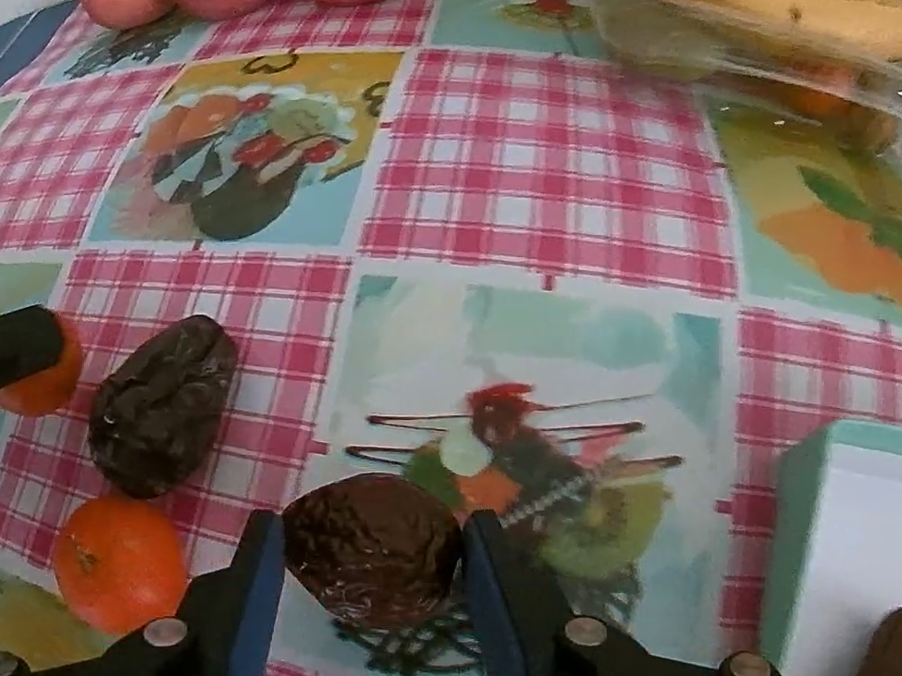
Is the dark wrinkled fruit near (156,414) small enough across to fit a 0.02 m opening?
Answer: no
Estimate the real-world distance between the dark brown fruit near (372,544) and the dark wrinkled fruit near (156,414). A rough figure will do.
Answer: 0.07 m
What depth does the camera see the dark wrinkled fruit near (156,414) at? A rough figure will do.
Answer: 0.15 m
